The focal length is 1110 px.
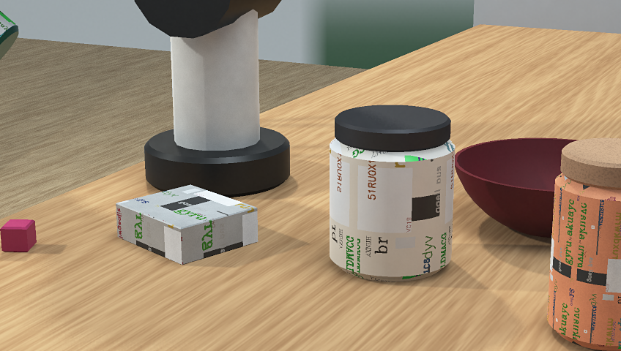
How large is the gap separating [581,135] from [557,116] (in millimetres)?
85

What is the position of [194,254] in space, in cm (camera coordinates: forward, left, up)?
(78.2, 8.2, -5.5)

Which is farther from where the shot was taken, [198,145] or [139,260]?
[198,145]

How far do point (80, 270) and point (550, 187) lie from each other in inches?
15.17

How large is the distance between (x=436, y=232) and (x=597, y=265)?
14.1 centimetres

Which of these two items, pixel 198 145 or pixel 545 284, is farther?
pixel 198 145

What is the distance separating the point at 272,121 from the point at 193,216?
409mm

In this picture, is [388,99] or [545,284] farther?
[388,99]

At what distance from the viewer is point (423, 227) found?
2.406 feet

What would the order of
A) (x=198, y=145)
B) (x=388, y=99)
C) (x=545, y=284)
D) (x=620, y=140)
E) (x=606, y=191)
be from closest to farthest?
(x=606, y=191) < (x=620, y=140) < (x=545, y=284) < (x=198, y=145) < (x=388, y=99)

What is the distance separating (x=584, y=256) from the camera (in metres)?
0.63

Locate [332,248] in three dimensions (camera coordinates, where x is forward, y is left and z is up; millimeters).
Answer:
(764, -15, -50)

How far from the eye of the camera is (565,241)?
63.5 centimetres

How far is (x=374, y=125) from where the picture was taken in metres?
0.73

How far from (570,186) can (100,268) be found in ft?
1.09

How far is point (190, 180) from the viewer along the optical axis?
923mm

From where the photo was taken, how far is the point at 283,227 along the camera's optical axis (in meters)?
0.86

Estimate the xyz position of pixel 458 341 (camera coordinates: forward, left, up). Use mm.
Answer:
(655, -87, -98)

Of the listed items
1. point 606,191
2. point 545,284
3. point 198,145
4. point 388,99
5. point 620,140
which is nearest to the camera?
point 606,191

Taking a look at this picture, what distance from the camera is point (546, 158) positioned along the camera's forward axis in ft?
3.01

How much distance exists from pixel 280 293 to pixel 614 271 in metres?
0.22

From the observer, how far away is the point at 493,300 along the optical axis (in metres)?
0.71

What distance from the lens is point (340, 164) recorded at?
0.74 m
